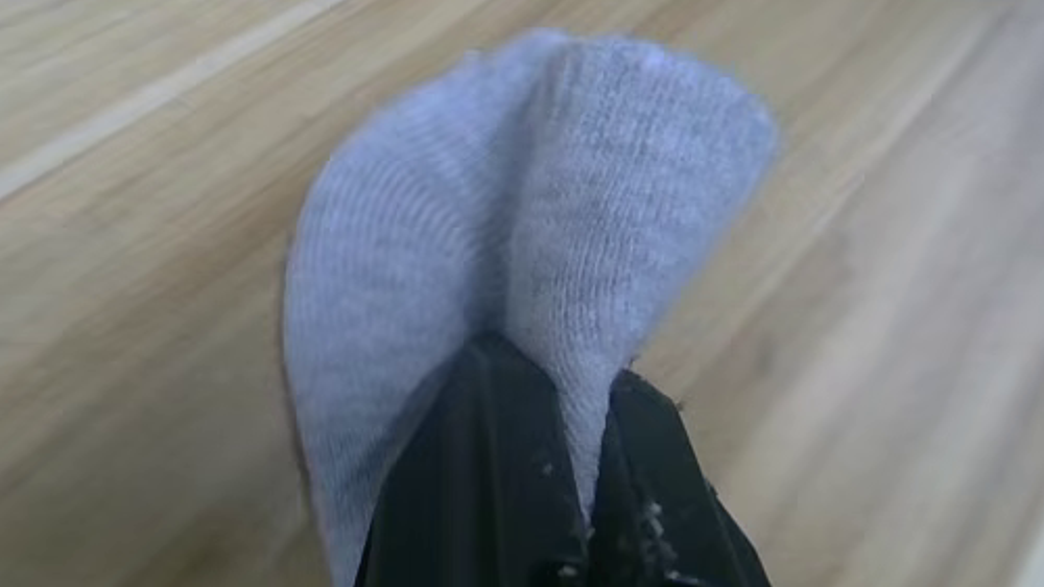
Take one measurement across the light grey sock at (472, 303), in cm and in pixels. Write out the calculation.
True size ≈ 7.1 cm
Edges: (329, 578), (612, 37)
Apparent size = √((612 - 329)² + (578 - 37)²) = 611 px
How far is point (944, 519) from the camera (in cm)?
12.9
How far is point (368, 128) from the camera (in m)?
0.107
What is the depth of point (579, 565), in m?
0.061
